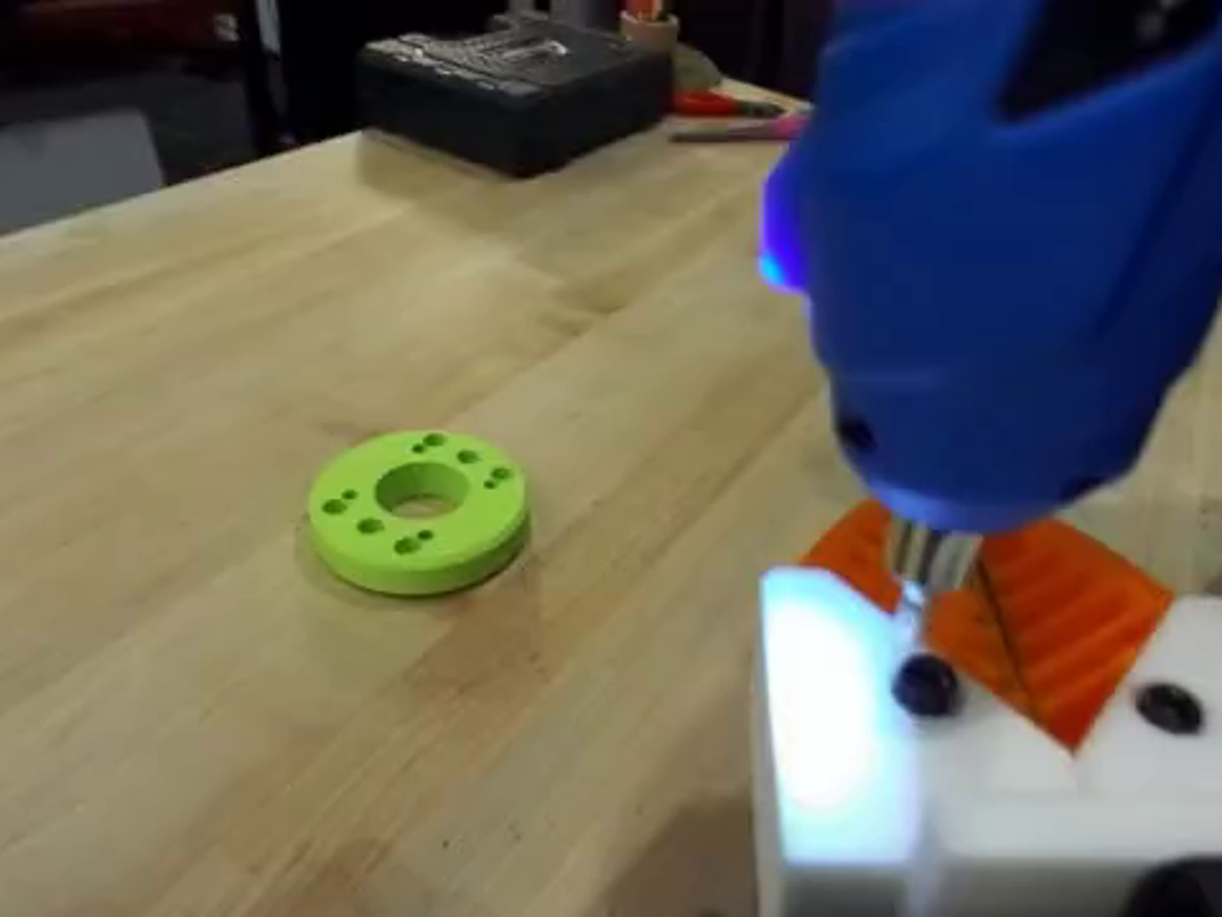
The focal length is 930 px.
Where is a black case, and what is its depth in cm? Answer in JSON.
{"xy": [515, 98], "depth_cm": 67.4}
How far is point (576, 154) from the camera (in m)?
0.749
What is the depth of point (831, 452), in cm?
48.7
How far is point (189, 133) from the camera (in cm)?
271.2
